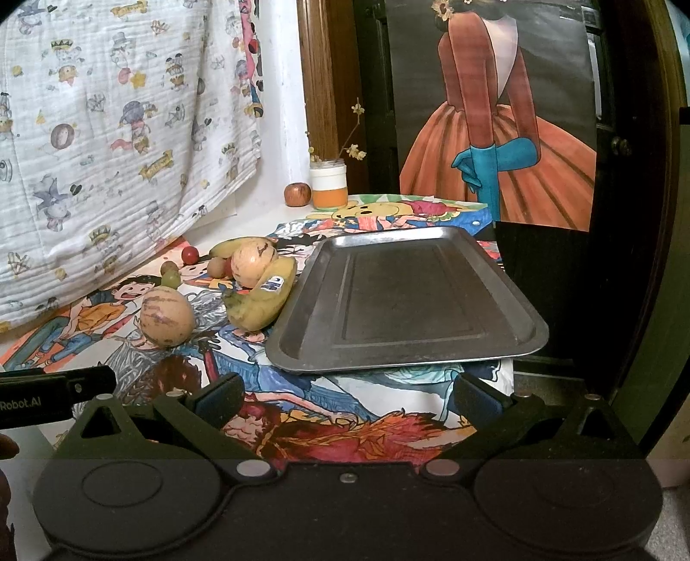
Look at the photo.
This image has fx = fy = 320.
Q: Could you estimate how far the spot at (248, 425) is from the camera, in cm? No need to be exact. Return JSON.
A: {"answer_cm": 18}
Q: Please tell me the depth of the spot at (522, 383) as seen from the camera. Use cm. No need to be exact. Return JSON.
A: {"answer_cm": 99}
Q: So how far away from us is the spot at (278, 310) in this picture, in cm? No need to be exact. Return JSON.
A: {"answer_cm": 27}
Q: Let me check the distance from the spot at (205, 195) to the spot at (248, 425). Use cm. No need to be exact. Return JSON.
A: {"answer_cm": 48}
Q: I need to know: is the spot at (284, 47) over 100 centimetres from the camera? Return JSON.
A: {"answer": false}
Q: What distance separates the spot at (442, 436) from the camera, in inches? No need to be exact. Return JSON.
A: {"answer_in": 6}
